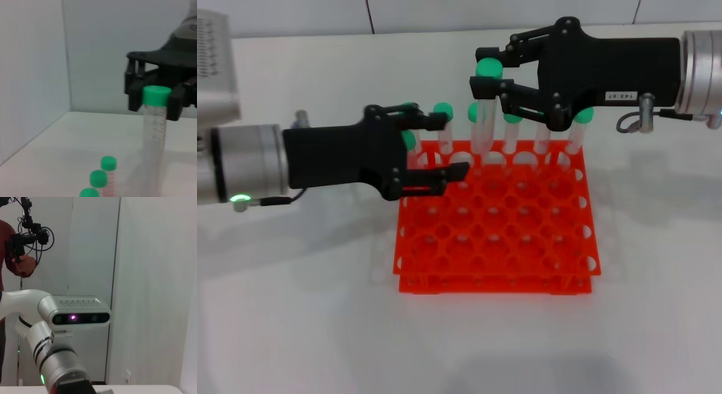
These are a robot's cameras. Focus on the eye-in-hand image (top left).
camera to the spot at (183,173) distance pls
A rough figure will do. It's 50 centimeters away.
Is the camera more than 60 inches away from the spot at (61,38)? no
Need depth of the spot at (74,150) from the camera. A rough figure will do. It's 61 centimeters away.
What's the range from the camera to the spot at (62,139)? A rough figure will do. 66 centimeters from the camera.
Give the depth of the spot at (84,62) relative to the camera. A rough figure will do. Approximately 82 centimeters.
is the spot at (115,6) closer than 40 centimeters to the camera no
